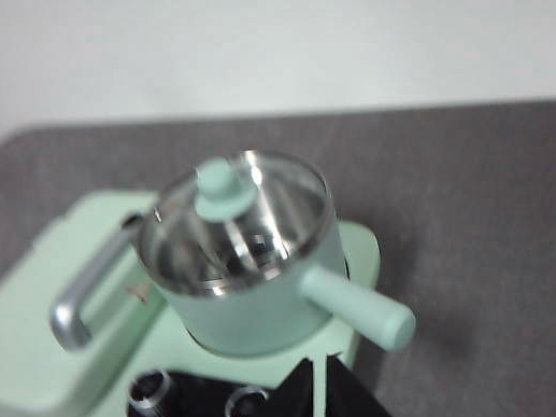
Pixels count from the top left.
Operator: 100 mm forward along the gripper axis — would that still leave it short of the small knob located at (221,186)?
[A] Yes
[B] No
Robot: A
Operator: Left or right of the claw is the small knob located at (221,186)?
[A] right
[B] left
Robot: B
